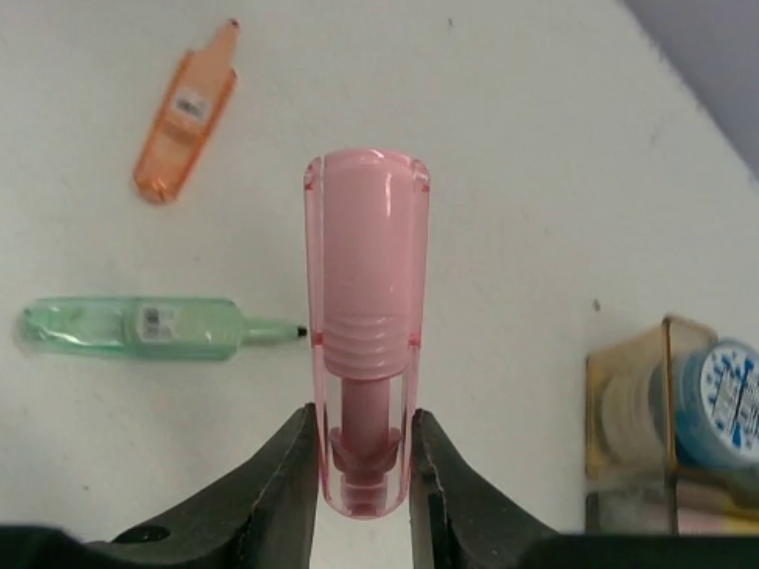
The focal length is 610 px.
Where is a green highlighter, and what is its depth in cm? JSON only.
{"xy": [90, 325], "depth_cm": 25.0}
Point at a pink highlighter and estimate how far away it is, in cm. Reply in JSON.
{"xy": [364, 193], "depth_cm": 11.9}
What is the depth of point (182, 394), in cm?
26.4
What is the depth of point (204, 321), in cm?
26.4
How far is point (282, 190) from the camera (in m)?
0.310
